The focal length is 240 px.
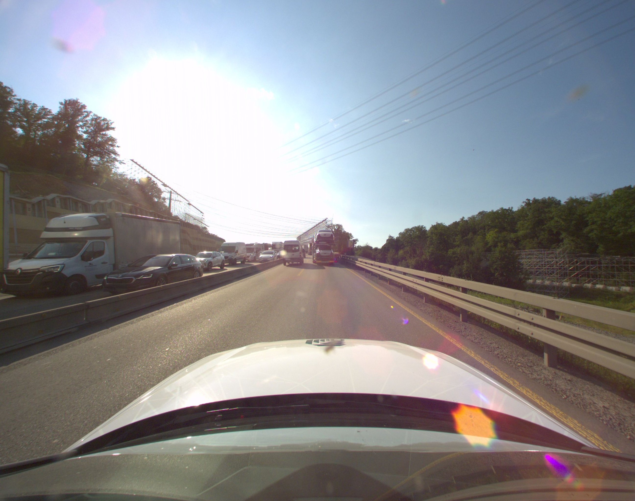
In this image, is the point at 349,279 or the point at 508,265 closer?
the point at 349,279

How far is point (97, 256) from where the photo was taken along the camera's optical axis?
9514 millimetres

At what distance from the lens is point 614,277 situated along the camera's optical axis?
71.9 meters

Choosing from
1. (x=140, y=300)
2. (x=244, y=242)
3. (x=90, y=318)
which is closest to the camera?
(x=90, y=318)

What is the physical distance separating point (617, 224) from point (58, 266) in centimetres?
11480

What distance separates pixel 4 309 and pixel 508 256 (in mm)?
80486

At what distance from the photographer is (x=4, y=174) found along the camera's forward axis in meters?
6.59

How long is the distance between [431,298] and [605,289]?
90741 millimetres

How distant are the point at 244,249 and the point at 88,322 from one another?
1003 inches

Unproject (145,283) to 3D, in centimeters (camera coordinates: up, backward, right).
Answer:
(-121, -845, -627)

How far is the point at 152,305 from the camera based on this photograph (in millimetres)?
6735

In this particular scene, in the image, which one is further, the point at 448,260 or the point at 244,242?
the point at 448,260

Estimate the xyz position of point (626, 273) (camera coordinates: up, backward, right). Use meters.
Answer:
(-6.83, -68.65, 87.89)

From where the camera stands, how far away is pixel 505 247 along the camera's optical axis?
215 ft

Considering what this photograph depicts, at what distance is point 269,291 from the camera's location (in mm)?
9030

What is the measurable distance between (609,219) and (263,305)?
111179 mm

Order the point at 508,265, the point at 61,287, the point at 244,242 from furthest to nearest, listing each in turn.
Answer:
the point at 508,265 > the point at 244,242 > the point at 61,287

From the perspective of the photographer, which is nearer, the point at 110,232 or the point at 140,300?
the point at 140,300

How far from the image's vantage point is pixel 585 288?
66.6 metres

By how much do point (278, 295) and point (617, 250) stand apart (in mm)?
114737

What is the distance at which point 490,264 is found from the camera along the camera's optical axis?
218 feet

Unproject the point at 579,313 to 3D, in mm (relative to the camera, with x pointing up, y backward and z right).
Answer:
(-12106, -45170, 48976)

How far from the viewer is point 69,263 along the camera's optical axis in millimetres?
8596
